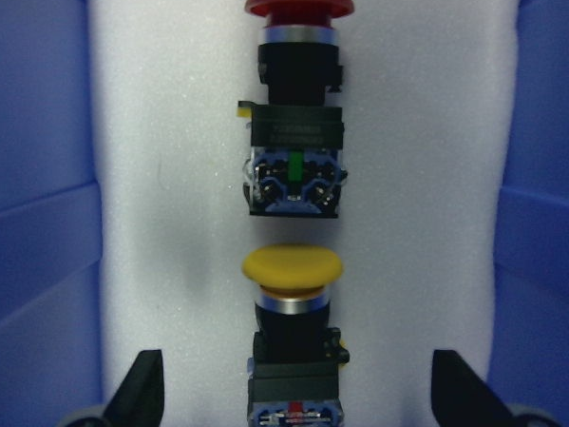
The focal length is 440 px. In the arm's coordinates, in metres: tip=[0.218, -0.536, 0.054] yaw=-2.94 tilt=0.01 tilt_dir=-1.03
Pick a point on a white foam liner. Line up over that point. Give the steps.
White foam liner: at (417, 209)
Spot straight below the gripper: (300, 348)
Offset right in the picture ≈ 0.053 m
Offset up in the picture ≈ 0.048 m
Picture right, in the arm's axes = (cos(yaw), sin(yaw)) = (cos(-2.94), sin(-2.94)) = (-0.980, -0.200)
Picture up, in the arm's axes = (-sin(yaw), cos(yaw)) = (0.200, -0.980)
Move = offset right × picture right + offset up × picture up = 0.053 × (-0.980, -0.200) + 0.048 × (0.200, -0.980) = (-0.042, -0.058) m
New position = tip + move = (0.218, -0.536) + (-0.042, -0.058) = (0.176, -0.594) m
Length of the move = √((-0.042)² + (-0.058)²) = 0.072 m
Lined up to begin with (within 0.02 m)? 0.072 ≥ 0.02, so no
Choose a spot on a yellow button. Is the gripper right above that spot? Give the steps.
Yellow button: at (293, 268)
Spot straight below the gripper: (300, 348)
Offset right in the picture ≈ -0.002 m
Offset up in the picture ≈ 0.031 m
Picture right, in the arm's axes = (cos(yaw), sin(yaw)) = (cos(-2.94), sin(-2.94)) = (-0.980, -0.200)
Picture up, in the arm's axes = (-sin(yaw), cos(yaw)) = (0.200, -0.980)
Move = offset right × picture right + offset up × picture up = -0.002 × (-0.980, -0.200) + 0.031 × (0.200, -0.980) = (0.008, -0.030) m
New position = tip + move = (0.218, -0.536) + (0.008, -0.030) = (0.226, -0.566) m
Length of the move = √(0.008² + (-0.030)²) = 0.031 m
Lined up (within 0.02 m)? 0.031 ≥ 0.02, so no
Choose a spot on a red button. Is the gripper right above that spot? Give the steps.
Red button: at (298, 3)
Spot straight below the gripper: (300, 348)
Offset right in the picture ≈ 0.001 m
Offset up in the picture ≈ 0.122 m
Picture right, in the arm's axes = (cos(yaw), sin(yaw)) = (cos(-2.94), sin(-2.94)) = (-0.980, -0.200)
Picture up, in the arm's axes = (-sin(yaw), cos(yaw)) = (0.200, -0.980)
Move = offset right × picture right + offset up × picture up = 0.001 × (-0.980, -0.200) + 0.122 × (0.200, -0.980) = (0.023, -0.120) m
New position = tip + move = (0.218, -0.536) + (0.023, -0.120) = (0.241, -0.656) m
Length of the move = √(0.023² + (-0.120)²) = 0.122 m
Lined up (within 0.02 m)? 0.122 ≥ 0.02, so no
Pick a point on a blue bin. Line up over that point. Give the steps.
Blue bin: at (18, 161)
Spot straight below the gripper: (300, 348)
Offset right in the picture ≈ -0.086 m
Offset up in the picture ≈ 0.074 m
Picture right, in the arm's axes = (cos(yaw), sin(yaw)) = (cos(-2.94), sin(-2.94)) = (-0.980, -0.200)
Picture up, in the arm's axes = (-sin(yaw), cos(yaw)) = (0.200, -0.980)
Move = offset right × picture right + offset up × picture up = -0.086 × (-0.980, -0.200) + 0.074 × (0.200, -0.980) = (0.099, -0.055) m
New position = tip + move = (0.218, -0.536) + (0.099, -0.055) = (0.317, -0.591) m
Length of the move = √(0.099² + (-0.055)²) = 0.113 m
Lined up to begin with (within 0.02 m)? 0.113 ≥ 0.02, so no
